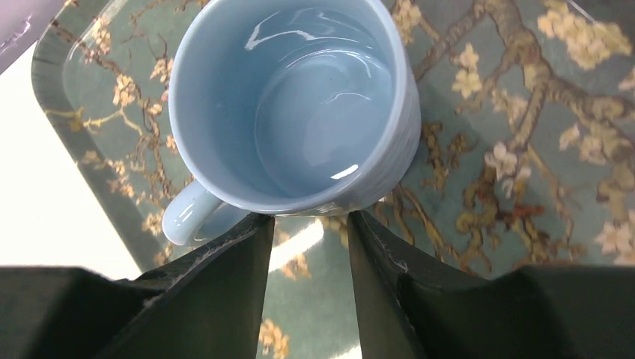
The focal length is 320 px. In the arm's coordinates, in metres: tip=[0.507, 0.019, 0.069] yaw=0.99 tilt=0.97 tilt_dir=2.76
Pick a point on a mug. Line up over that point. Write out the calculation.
Mug: pixel (294, 96)
Spot straight below the gripper: (332, 213)
Offset right in the picture: about -0.008 m
Offset up in the picture: about 0.057 m
Picture right, in the arm's axes = (cos(yaw), sin(yaw)) = (cos(0.99), sin(0.99)) = (0.549, 0.836)
Picture up, in the arm's axes = (-sin(yaw), cos(yaw)) = (-0.836, 0.549)
Move = offset right * picture right + offset up * picture up = -0.008 * (0.549, 0.836) + 0.057 * (-0.836, 0.549) = (-0.052, 0.025) m
Goal = tip + move = (0.507, 0.019) + (-0.052, 0.025) = (0.455, 0.044) m
Distance to move = sqrt((-0.052)^2 + 0.025^2) = 0.058 m
Lined up before moving (within 0.02 m)? 0.058 >= 0.02, so no
